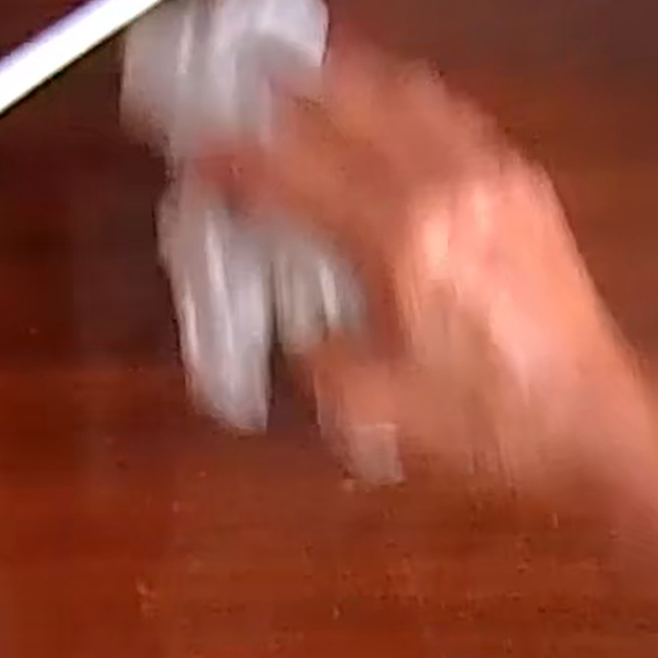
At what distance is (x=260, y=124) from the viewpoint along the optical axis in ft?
0.940

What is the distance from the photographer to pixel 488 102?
0.486 metres

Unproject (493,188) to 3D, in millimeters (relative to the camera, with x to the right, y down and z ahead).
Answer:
(42, -37, 274)

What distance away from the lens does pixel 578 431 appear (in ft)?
0.885

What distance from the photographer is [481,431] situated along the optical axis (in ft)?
0.891

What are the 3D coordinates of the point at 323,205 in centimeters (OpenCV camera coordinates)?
(-0.2, -3.2, 26.6)

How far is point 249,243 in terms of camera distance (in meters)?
0.287

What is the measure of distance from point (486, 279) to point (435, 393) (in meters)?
0.032

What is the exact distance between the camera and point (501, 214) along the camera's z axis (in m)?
0.273

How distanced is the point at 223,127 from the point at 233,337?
0.060 m

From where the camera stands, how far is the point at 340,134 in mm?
277

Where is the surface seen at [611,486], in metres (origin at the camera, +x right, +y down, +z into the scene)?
(0.069, 0.038, 0.268)

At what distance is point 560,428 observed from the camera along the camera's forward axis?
27.0cm

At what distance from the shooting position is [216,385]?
29.2 cm
